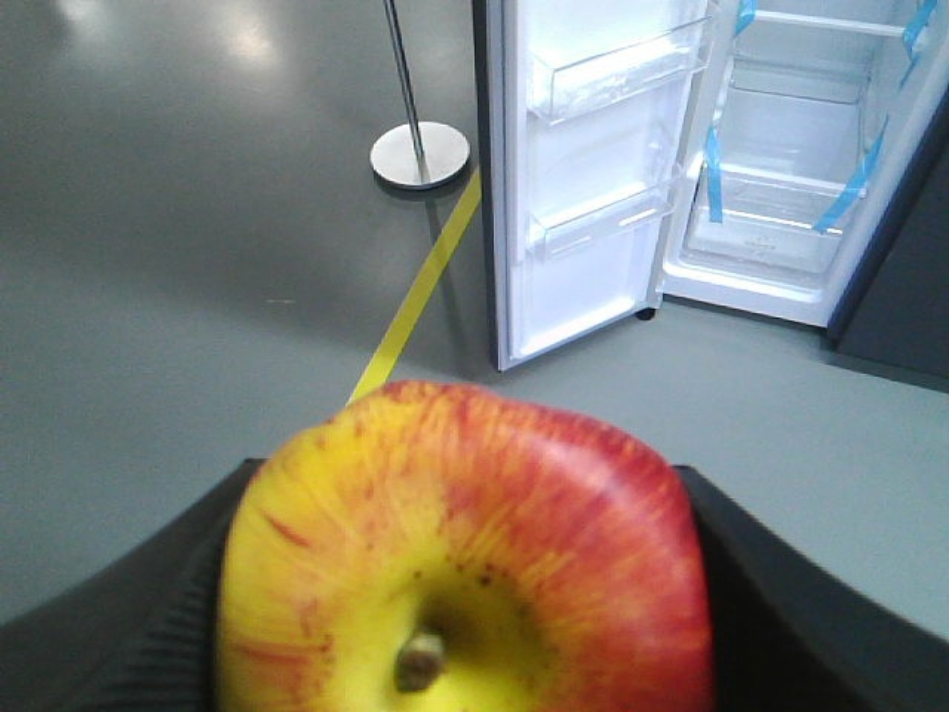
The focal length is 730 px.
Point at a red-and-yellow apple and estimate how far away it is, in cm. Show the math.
Position in the image: (467, 551)
Opposite edges: (227, 545), (697, 545)
Apparent size = 697 - 227 = 470 px
True size ≈ 5.8 cm
Depth = focal length * true size / apparent size = 730 * 5.8 / 470 = 9.0 cm
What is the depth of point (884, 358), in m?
1.470
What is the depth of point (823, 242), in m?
1.454
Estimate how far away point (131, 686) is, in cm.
6.8
